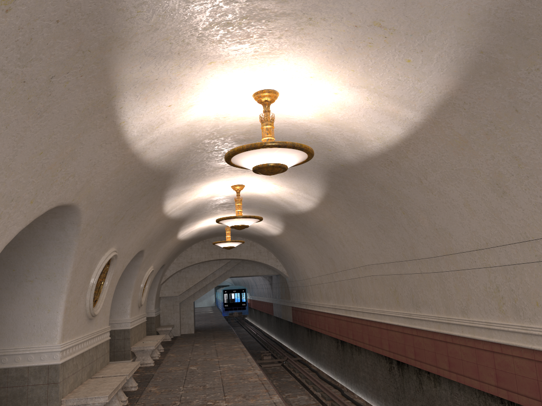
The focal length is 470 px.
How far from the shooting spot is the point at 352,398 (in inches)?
460

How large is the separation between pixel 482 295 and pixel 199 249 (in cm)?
1425

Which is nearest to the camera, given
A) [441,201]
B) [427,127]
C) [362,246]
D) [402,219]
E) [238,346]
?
[427,127]

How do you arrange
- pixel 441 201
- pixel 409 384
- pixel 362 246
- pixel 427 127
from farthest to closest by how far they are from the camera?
pixel 362 246
pixel 409 384
pixel 441 201
pixel 427 127

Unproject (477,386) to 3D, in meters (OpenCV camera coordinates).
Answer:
(2.82, 2.51, 6.41)

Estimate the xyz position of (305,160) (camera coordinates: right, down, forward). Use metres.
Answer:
(0.40, -0.49, 5.42)

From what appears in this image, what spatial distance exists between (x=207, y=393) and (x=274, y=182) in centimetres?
422

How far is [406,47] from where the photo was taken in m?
4.13

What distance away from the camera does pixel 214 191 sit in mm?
10266

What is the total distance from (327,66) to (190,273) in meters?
16.2

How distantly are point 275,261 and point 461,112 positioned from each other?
15348 millimetres

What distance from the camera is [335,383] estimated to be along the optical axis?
13.7 meters

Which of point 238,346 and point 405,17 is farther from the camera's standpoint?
point 238,346

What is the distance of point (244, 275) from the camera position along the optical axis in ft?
71.1

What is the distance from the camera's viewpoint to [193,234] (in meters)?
16.2

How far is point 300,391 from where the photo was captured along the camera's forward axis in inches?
524

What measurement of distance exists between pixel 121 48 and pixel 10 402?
5.09 m

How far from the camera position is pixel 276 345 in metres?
23.3

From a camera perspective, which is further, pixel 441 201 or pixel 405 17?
pixel 441 201

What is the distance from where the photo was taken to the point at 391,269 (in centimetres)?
886

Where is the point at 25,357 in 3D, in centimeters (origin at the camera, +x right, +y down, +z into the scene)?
(-326, 205, 622)

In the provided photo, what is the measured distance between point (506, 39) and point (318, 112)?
259 centimetres

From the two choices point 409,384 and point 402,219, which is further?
point 409,384
